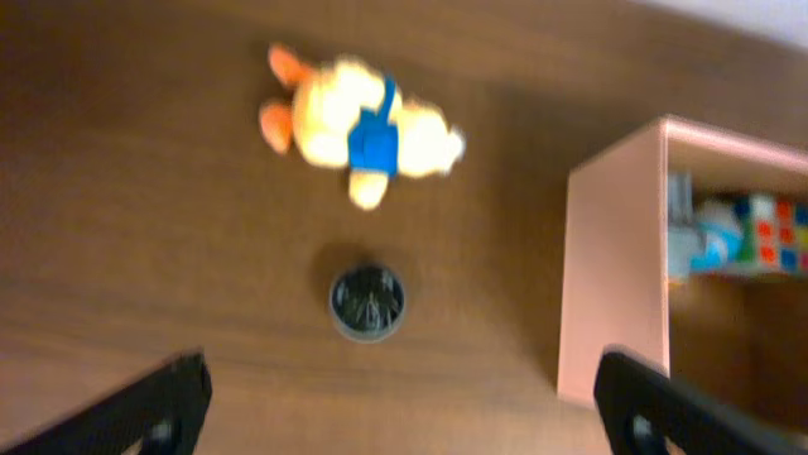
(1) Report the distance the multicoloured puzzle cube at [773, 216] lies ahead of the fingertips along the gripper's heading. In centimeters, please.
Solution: 22.7
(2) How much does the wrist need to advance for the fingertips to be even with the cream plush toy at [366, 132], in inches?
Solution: 8.3
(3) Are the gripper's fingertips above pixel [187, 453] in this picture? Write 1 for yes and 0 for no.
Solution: 1
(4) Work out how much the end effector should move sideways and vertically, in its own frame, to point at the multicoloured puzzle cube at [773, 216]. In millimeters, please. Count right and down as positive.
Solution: (+296, +63)
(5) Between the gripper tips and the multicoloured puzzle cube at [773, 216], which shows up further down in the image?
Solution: the gripper tips
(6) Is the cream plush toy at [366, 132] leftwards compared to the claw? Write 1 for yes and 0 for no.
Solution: 1
